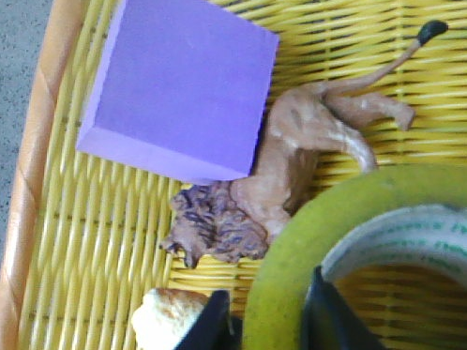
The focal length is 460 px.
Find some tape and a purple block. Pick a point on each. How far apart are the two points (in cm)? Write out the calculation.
Tape: pixel (278, 293), depth ≈ 10.5 cm
Purple block: pixel (179, 81), depth ≈ 16.5 cm
Difference across the image ≈ 7.1 cm
Depth difference = 16.5 - 10.5 = 6.0 cm
Total distance = √(difference across the image² + depth difference²) = √(7.1² + 6.0²) = 9.3 cm
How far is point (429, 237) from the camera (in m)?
0.129
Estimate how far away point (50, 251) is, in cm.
20.4
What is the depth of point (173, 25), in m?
0.163
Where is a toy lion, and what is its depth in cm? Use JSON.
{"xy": [278, 170], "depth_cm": 18.8}
